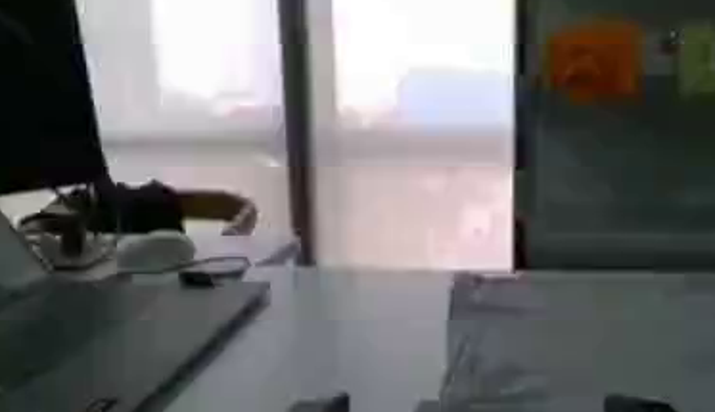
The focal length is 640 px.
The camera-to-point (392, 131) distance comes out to 195cm.
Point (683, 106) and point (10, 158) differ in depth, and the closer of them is point (10, 158).
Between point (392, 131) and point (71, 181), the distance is 103cm.
